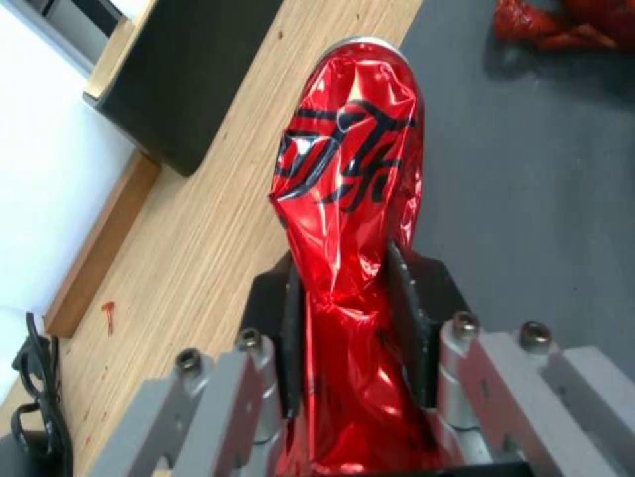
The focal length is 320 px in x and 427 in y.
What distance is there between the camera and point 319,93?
122mm

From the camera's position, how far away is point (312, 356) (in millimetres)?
102

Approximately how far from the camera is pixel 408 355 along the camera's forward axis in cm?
9.4

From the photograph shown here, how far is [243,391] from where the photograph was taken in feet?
0.238

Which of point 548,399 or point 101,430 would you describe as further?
point 101,430

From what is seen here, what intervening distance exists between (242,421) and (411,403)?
0.172ft

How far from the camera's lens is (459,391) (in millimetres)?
82

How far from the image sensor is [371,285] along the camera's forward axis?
10.9cm

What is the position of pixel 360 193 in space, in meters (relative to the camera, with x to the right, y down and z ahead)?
(0.015, -0.013, 0.113)

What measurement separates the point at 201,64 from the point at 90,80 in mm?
93

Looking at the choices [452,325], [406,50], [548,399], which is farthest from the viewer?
[406,50]

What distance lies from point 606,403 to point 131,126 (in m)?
0.312

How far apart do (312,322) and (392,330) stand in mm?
26

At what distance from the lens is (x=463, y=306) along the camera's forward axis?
0.091 metres

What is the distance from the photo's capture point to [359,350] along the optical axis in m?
0.100

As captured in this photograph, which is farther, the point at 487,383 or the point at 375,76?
the point at 375,76

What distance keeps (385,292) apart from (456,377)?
3.3cm

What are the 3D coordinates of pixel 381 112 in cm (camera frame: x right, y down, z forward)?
(2.4, -3.6, 11.8)

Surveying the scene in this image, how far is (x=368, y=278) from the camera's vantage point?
10.9cm

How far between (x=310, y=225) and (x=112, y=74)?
23.8cm

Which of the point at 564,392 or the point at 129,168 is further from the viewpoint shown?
the point at 129,168

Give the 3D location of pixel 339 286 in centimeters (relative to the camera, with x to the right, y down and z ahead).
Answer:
(0.8, 1.1, 10.7)

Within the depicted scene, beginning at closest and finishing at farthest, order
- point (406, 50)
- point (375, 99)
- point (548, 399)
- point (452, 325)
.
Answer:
point (548, 399), point (452, 325), point (375, 99), point (406, 50)
